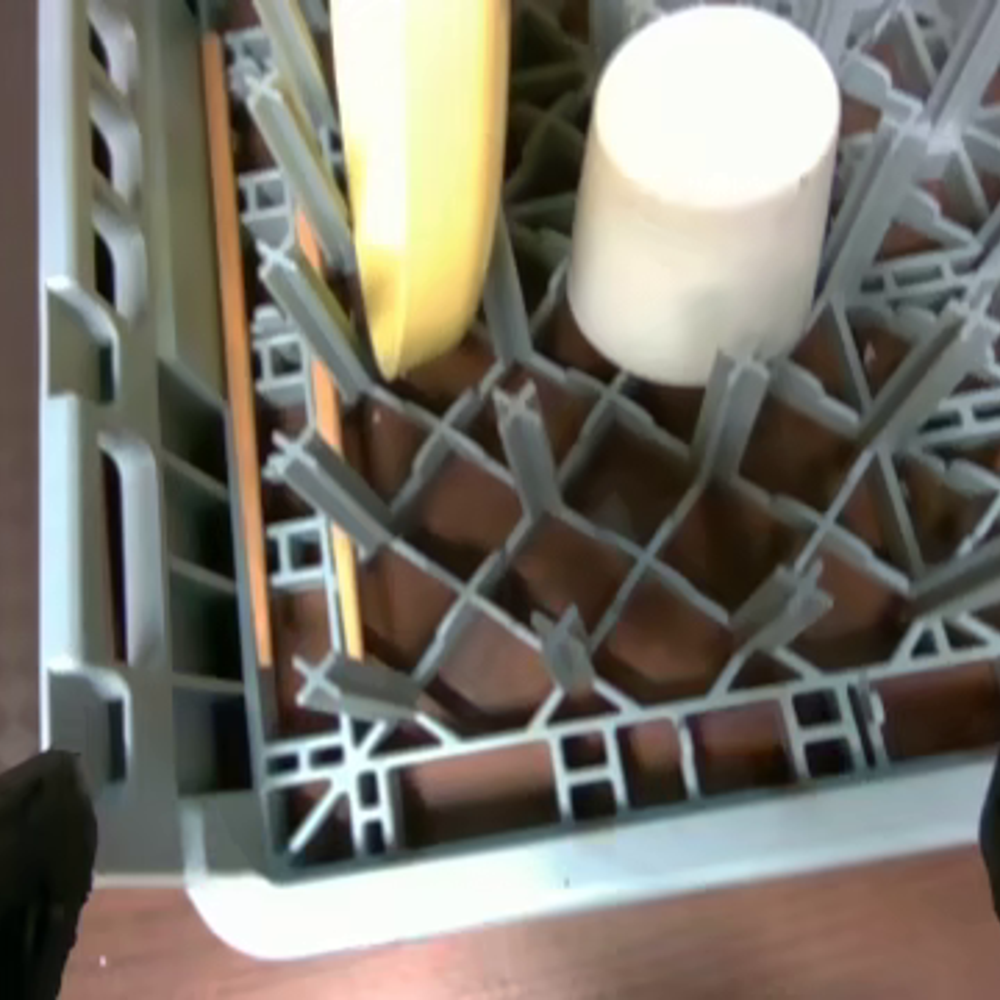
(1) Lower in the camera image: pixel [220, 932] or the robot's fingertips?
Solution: Pixel [220, 932] is lower in the camera image.
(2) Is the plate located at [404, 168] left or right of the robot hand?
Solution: It's left for the plate located at [404, 168].
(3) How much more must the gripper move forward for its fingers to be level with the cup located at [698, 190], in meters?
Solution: Roughly 0.147 meters ahead of the tips.
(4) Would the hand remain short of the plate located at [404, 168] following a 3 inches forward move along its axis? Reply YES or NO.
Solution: YES
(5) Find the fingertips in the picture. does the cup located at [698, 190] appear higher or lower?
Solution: The cup located at [698, 190] is higher in the picture.
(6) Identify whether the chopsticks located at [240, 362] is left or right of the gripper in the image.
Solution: Left, no doubt.
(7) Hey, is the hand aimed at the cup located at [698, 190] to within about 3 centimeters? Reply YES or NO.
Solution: NO
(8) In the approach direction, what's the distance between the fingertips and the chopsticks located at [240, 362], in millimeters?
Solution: It's 222 millimeters.
